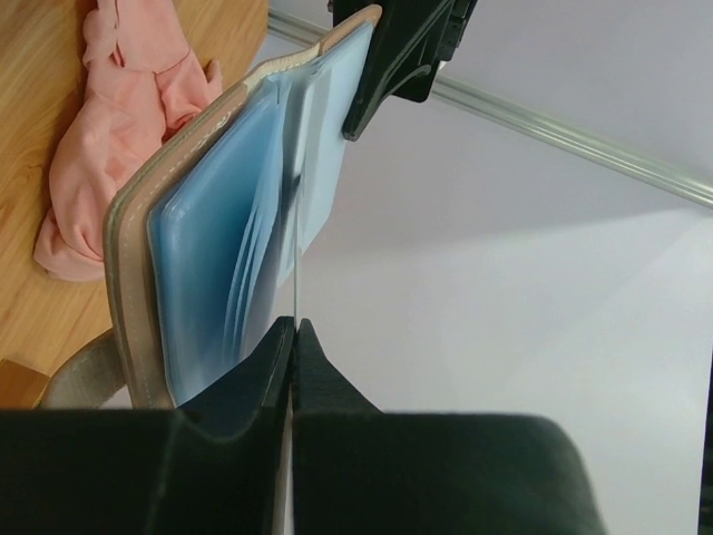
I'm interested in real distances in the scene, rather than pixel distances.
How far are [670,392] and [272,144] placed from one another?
902 mm

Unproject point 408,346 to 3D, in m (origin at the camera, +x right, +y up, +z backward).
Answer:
(0.078, -0.123, -0.761)

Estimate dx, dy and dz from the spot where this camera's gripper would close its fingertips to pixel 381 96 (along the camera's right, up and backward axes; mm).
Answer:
(31, 95, -67)

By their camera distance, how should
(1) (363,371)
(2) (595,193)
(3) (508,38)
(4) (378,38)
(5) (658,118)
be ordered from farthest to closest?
1. (2) (595,193)
2. (5) (658,118)
3. (3) (508,38)
4. (1) (363,371)
5. (4) (378,38)

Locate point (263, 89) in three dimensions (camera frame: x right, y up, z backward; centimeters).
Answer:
(-2.7, 5.0, -13.3)

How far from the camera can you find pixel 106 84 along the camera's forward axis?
38.0 centimetres

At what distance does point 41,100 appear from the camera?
33.2 centimetres

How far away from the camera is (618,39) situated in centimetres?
73.4

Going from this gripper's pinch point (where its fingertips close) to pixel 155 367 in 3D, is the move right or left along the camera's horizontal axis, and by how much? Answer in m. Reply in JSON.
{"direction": "left", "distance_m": 0.028}

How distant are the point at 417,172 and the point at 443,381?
0.358m

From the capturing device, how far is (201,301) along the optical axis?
0.381 ft

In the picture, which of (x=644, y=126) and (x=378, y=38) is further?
(x=644, y=126)

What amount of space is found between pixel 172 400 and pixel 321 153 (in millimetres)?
103

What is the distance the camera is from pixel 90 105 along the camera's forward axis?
13.99 inches

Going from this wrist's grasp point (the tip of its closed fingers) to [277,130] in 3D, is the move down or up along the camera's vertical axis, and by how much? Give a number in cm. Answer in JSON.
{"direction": "up", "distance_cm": 5.9}

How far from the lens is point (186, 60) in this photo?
0.472 m

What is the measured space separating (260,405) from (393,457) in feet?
0.170

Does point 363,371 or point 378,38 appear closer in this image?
point 378,38

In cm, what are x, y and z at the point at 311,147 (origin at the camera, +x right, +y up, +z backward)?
(-1.6, 4.1, -16.4)

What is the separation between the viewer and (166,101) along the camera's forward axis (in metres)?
0.495

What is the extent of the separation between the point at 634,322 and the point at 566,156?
1.040 ft

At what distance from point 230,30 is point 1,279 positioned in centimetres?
47.8

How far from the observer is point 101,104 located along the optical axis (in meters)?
0.364

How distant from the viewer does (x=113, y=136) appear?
40.2 centimetres

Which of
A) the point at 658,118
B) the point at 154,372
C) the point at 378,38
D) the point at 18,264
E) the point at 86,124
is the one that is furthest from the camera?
the point at 658,118

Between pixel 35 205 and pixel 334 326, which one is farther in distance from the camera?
pixel 334 326

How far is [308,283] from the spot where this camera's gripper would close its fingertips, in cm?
60.9
